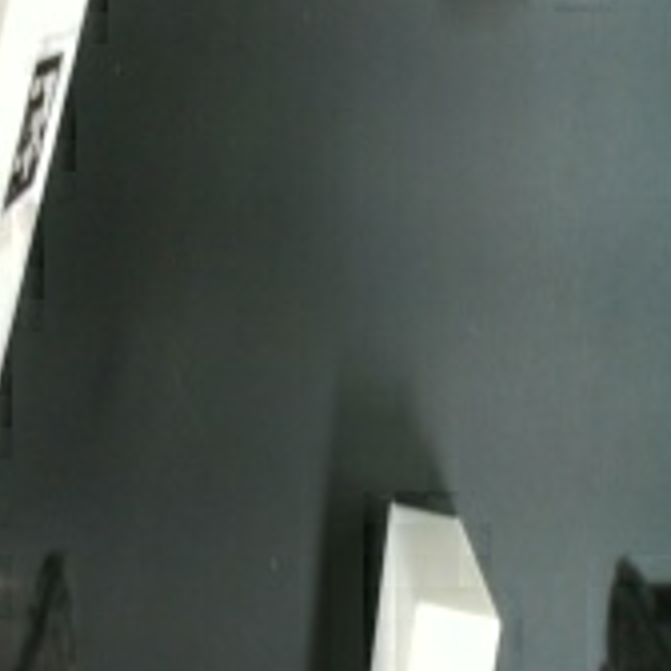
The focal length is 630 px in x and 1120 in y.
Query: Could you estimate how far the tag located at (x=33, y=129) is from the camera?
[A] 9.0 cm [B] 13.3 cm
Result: [B] 13.3 cm
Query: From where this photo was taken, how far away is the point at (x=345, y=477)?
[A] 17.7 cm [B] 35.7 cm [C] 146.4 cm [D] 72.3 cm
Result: [A] 17.7 cm
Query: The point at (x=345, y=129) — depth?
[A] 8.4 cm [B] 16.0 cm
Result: [B] 16.0 cm
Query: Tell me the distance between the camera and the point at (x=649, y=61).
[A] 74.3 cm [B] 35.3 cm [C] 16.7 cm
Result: [C] 16.7 cm
